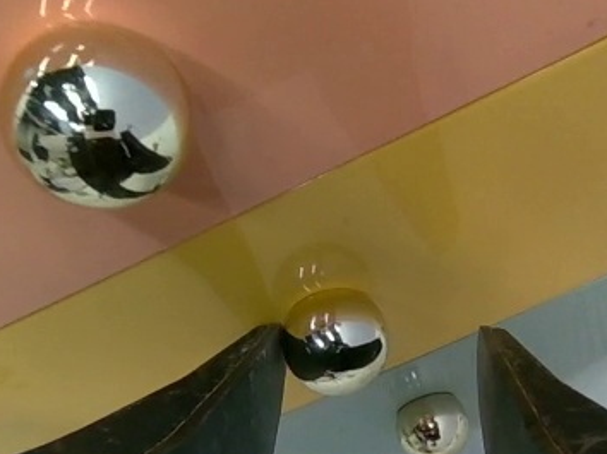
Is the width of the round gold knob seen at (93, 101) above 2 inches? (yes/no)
no

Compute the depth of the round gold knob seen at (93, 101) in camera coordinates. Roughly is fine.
about 4 inches

